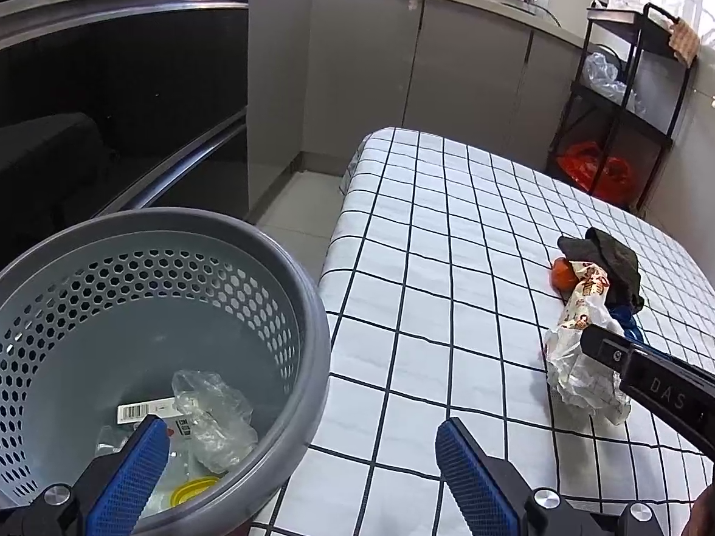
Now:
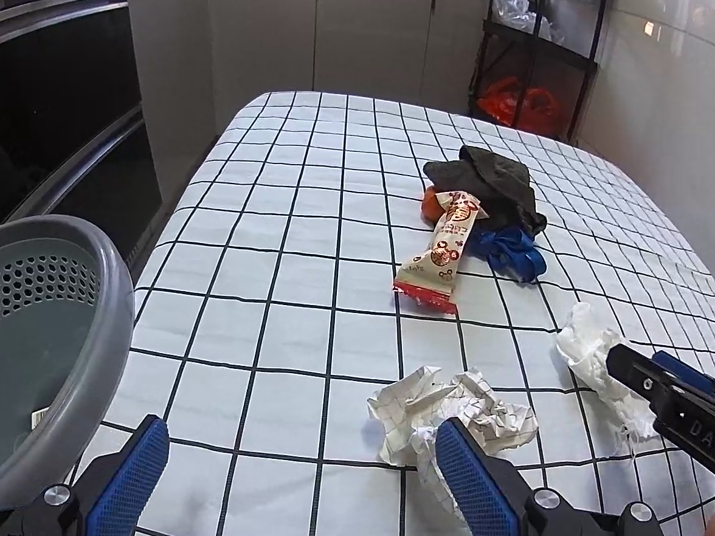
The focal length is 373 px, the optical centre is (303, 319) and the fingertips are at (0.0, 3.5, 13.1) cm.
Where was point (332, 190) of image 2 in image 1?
[478, 245]
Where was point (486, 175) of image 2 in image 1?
[608, 257]
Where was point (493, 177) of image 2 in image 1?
[614, 261]
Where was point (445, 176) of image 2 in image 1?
[576, 252]
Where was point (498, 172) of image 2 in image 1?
[617, 257]
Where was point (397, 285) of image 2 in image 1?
[547, 348]
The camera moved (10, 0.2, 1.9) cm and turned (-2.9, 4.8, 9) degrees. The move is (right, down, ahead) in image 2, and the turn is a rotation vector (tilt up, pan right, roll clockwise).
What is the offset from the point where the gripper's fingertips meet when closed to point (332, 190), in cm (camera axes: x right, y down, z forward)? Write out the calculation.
Match in image 1: (478, 245)
Lens distortion: too large to triangulate
Estimated depth ≈ 31.3 cm
Right of the camera ≈ 2.5 cm
Down from the camera ≈ -11.3 cm
Offset = (right, down, depth) − fingertips = (2.5, -11.3, 31.3) − (0.0, 3.5, 13.1) = (2.5, -14.8, 18.2) cm
Between the fingers? no
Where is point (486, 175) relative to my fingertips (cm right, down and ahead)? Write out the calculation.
Match in image 1: (608, 257)
Lens distortion: too large to triangulate
Estimated depth ≈ 25.2 cm
Right of the camera ≈ 14.3 cm
Down from the camera ≈ -11.3 cm
Offset = (right, down, depth) − fingertips = (14.3, -11.3, 25.2) − (0.0, 3.5, 13.1) = (14.3, -14.8, 12.1) cm
Between the fingers? no
